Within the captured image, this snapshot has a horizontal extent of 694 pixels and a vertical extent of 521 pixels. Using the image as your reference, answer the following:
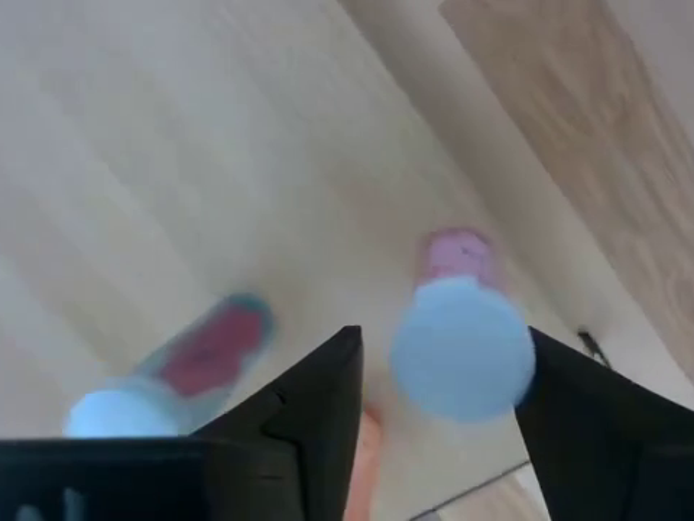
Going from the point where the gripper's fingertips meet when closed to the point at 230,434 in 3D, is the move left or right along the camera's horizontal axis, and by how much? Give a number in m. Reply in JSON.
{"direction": "left", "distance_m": 0.035}

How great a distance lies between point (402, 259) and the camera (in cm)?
14.6

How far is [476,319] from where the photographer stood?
0.08 metres

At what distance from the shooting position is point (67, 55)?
0.15 metres

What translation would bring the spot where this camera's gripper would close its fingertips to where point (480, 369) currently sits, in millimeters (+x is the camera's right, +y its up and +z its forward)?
(4, 0, -25)

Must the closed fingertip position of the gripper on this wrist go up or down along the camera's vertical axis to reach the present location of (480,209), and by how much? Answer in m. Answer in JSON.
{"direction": "up", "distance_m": 0.035}

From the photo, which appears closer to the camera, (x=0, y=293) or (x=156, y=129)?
(x=156, y=129)

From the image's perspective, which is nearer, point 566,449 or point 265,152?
point 566,449

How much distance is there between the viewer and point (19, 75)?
15.3 centimetres

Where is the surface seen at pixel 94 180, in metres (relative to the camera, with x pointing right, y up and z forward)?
(-0.081, 0.026, 0.159)

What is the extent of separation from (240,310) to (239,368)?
24mm

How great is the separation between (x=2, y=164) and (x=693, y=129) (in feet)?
0.78

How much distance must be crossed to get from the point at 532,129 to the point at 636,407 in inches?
5.09

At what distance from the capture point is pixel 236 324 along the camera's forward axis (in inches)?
5.97

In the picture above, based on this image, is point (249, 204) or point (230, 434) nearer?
point (230, 434)

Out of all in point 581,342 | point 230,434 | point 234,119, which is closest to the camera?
point 230,434

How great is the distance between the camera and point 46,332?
18.0cm

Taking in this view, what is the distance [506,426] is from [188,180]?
0.13 metres

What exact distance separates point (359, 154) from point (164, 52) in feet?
0.21

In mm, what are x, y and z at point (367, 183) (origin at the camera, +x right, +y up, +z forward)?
(7, 23, 141)

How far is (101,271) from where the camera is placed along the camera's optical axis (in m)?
0.17

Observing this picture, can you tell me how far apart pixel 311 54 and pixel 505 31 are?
74 mm

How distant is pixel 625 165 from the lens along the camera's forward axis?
165mm

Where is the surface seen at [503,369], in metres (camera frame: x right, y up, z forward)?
(0.029, -0.020, 0.083)

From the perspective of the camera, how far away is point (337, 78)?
0.441ft

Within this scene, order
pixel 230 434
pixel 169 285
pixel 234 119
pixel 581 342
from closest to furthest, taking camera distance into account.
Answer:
pixel 230 434, pixel 234 119, pixel 169 285, pixel 581 342

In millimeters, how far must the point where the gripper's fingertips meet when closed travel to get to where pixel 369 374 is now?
57
